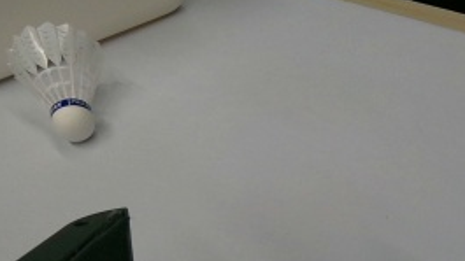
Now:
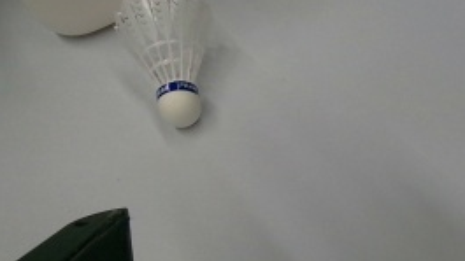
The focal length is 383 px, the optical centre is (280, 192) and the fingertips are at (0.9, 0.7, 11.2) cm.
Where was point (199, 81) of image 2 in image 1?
[93, 104]
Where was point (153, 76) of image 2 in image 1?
[46, 98]
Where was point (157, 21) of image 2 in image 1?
[46, 52]
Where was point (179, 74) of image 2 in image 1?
[71, 93]
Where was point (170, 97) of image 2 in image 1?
[62, 112]
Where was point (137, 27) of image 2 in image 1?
[28, 58]
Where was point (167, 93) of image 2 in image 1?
[59, 109]
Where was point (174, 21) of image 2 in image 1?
[63, 51]
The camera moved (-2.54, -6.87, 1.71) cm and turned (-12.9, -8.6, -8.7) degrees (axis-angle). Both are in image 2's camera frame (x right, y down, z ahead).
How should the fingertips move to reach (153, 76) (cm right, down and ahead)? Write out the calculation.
Same point in image 1: (46, 98)
Lens distortion: small
Corrected for the turn = (46, 98) rotated by (12.9, 8.6, 8.7) degrees = (125, -21)
Shift in y = -21 − 76 = -97 px
Pixels from centre = -21 − 192 = -213 px
Depth = (focal length × move down − pixels from centre × move ahead) ÷ shift = (383 × (-6.87) − (-213) × 1.71) ÷ (-97) = (-2631.21 − (-364.23)) ÷ (-97) = -2266.98 ÷ (-97) = 23.4 cm
Right of the camera = (x − centre x) × depth ÷ focal length = (153 − 280) × 23.4 ÷ 383 = -7.8 cm
Down from the camera = (y − centre y) × depth ÷ focal length = (76 − 192) × 23.4 ÷ 383 = -7.1 cm
Offset = (right, down, depth) − fingertips = (-7.8, -7.1, 23.4) − (0.9, 0.7, 11.2) = (-8.7, -7.8, 12.2) cm
Between the fingers? no
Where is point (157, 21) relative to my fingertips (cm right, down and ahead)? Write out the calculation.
Same point in image 1: (46, 52)
Lens distortion: small
Corrected for the turn = (46, 52) rotated by (12.9, 8.6, 8.7) degrees = (127, -73)
Shift in y = -73 − 21 = -94 px
Pixels from centre = -73 − 192 = -265 px
Depth = (focal length × move down − pixels from centre × move ahead) ÷ shift = (383 × (-6.87) − (-265) × 1.71) ÷ (-94) = (-2631.21 − (-453.15)) ÷ (-94) = -2178.06 ÷ (-94) = 23.2 cm
Right of the camera = (x − centre x) × depth ÷ focal length = (157 − 280) × 23.2 ÷ 383 = -7.5 cm
Down from the camera = (y − centre y) × depth ÷ focal length = (21 − 192) × 23.2 ÷ 383 = -10.4 cm
Offset = (right, down, depth) − fingertips = (-7.5, -10.4, 23.2) − (0.9, 0.7, 11.2) = (-8.4, -11.1, 12.0) cm
Between the fingers? no
